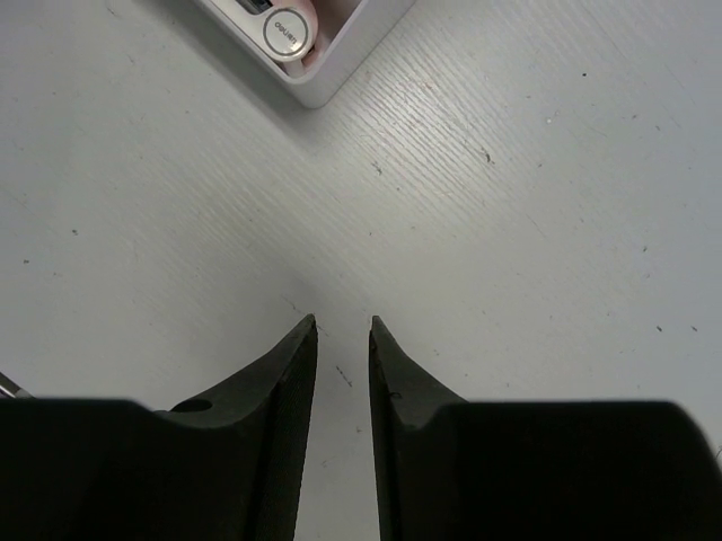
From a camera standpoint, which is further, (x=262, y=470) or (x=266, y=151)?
(x=266, y=151)

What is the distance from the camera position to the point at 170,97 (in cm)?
23.7

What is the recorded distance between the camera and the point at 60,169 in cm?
24.4

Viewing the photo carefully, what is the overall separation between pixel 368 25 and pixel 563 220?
0.15 m

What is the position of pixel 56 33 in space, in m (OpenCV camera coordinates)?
(-0.160, -0.129, 0.230)

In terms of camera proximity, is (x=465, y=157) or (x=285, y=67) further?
(x=465, y=157)

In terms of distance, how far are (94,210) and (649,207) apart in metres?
0.32

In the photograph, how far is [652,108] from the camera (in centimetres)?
24.2

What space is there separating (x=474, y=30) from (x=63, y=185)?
241mm

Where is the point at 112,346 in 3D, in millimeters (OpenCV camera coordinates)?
(-151, 42, 265)

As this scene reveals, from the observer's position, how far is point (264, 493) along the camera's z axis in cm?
7.7

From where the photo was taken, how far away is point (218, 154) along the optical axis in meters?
0.24

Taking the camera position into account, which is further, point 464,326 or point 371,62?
point 464,326

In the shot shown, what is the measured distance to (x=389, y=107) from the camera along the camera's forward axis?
240 millimetres

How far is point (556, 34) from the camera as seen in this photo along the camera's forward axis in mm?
234

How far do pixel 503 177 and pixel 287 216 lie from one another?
0.408 feet

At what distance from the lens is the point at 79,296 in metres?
0.26

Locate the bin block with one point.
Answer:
(328, 73)
